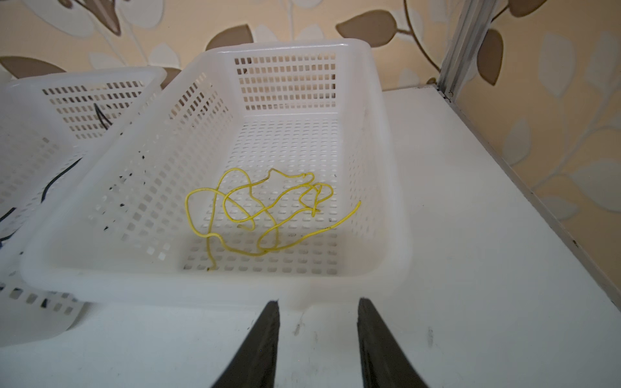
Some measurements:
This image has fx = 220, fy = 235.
**Which direction, up or down in its own view, must the hand go to point right at the matching basket at (285, 45)?
A: down
B: up**
B

**Looking at the gripper, is the matching basket at (285, 45) off to its left or its right?
A: right
B: left**
B

**Depth of the matching basket at (285, 45) from the viewer?
A: 337 mm
B: 181 mm**
A

